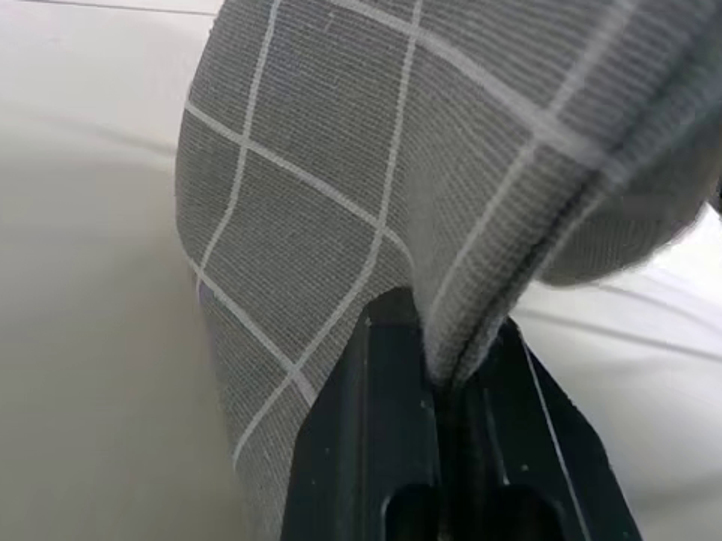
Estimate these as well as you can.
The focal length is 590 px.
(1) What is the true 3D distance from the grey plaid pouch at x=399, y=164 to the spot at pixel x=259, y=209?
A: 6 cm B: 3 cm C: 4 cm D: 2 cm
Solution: C
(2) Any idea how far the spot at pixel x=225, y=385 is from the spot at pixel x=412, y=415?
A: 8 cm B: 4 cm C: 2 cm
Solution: A
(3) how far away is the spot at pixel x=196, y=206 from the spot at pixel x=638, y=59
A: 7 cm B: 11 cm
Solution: B
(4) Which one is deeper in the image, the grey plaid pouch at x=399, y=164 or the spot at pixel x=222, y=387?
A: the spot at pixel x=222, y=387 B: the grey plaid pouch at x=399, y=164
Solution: A
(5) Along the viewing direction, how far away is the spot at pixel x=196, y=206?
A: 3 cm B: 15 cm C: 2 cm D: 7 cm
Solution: B
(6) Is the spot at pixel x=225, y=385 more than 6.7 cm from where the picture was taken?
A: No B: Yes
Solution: B
